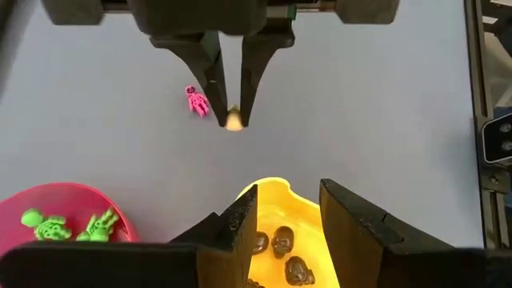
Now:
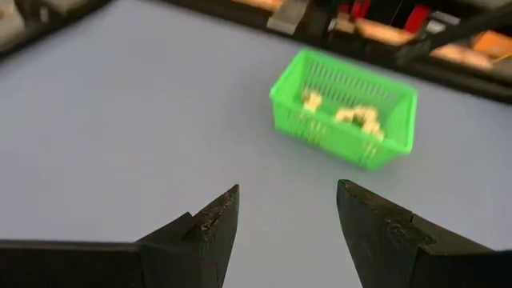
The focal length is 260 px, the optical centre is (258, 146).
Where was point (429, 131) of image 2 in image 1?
out of view
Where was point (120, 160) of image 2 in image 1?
out of view
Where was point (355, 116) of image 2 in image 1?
out of view
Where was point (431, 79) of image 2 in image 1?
out of view
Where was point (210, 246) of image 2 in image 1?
on the gripper
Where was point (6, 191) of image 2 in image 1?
out of view
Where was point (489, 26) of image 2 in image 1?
out of view
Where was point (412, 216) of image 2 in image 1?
on the gripper
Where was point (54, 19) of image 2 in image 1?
out of view
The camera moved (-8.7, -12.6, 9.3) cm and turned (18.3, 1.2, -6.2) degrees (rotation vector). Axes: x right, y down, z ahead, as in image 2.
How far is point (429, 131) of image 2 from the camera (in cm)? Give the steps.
Match in image 1: out of view, so can't triangulate
Estimated depth ≈ 35.8 cm
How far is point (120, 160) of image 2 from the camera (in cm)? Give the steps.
Match in image 1: out of view, so can't triangulate
Estimated depth ≈ 27.0 cm
